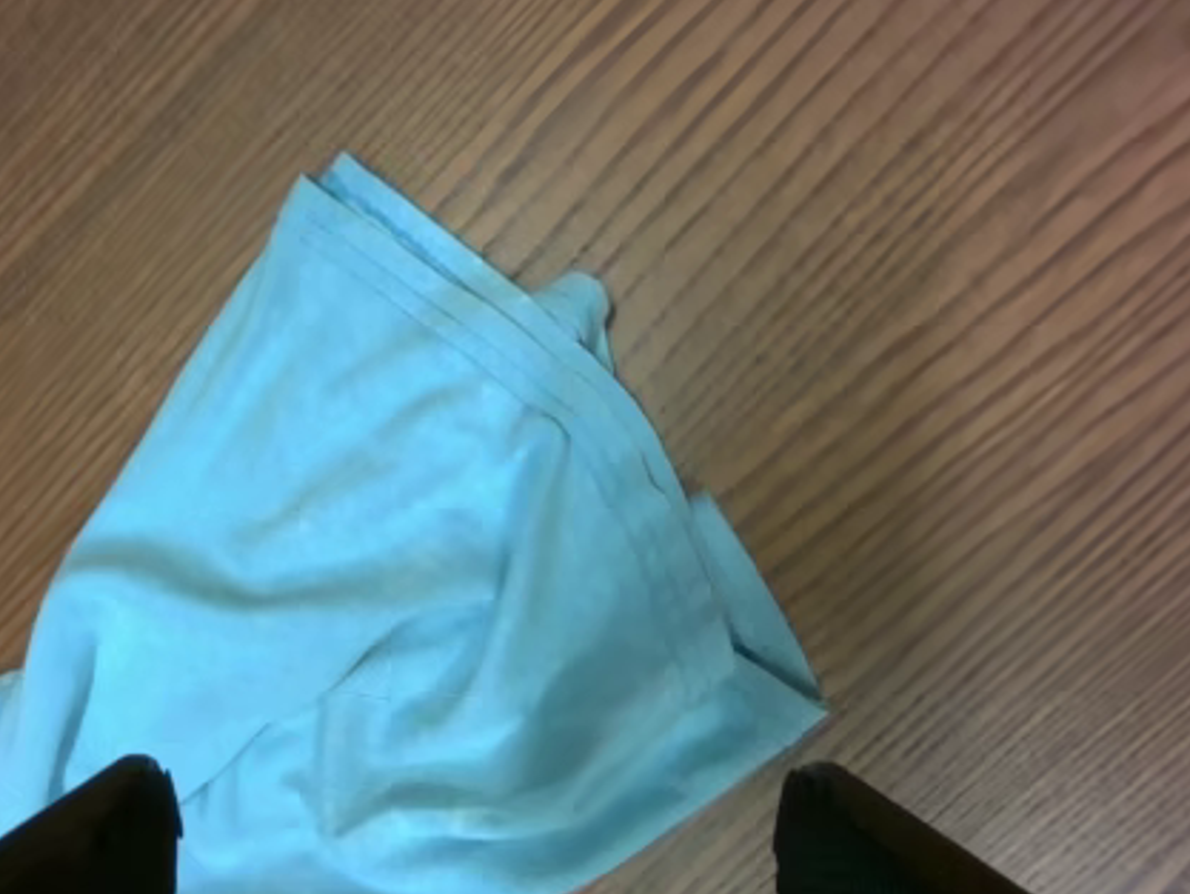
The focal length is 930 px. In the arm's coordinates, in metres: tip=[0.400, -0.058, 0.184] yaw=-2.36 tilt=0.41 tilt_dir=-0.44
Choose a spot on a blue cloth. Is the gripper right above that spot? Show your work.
Blue cloth: pixel (409, 612)
Going straight down, the gripper lands at: (569, 562)
Error right in the image ≈ -0.049 m
Error up in the image ≈ -0.017 m
Image right, in the arm's axes = (cos(yaw), sin(yaw)) = (cos(-2.36), sin(-2.36)) = (-0.710, -0.704)
Image up, in the arm's axes = (-sin(yaw), cos(yaw)) = (0.704, -0.710)
Move = error right · image right + error up · image up = -0.049 · (-0.710, -0.704) + (-0.017) · (0.704, -0.710) = (0.023, 0.047) m
New position = tip + move = (0.400, -0.058) + (0.023, 0.047) = (0.423, -0.011) m
Length of the move = √(0.023² + 0.047²) = 0.052 m
Lined up (within 0.02 m)? 0.052 ≥ 0.02, so no
